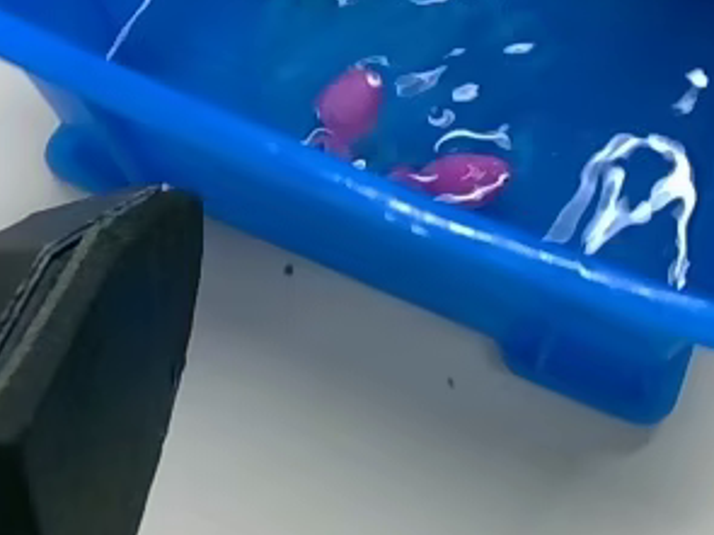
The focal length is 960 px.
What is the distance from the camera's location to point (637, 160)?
0.814ft

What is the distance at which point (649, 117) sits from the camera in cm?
25.2

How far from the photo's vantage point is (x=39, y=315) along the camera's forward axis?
0.231 ft

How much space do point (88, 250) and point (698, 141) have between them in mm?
207

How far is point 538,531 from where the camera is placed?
23.7 cm

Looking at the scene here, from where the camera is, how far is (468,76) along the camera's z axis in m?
0.263

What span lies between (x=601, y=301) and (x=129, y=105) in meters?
0.104

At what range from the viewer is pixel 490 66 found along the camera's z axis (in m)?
0.263

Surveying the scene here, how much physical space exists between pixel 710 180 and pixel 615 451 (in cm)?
7.5

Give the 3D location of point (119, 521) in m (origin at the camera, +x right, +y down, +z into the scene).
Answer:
(-0.018, 0.020, 0.080)

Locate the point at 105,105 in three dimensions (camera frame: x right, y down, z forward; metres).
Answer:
(-0.052, -0.034, 0.203)

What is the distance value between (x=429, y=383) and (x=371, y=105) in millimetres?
76

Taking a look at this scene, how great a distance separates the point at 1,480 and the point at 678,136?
8.69 inches

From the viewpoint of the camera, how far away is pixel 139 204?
0.287 ft

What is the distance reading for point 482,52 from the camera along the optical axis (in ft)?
0.871

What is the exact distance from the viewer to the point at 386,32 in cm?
27.1

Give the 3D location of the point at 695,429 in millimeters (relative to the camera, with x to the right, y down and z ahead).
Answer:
(87, 42, 239)
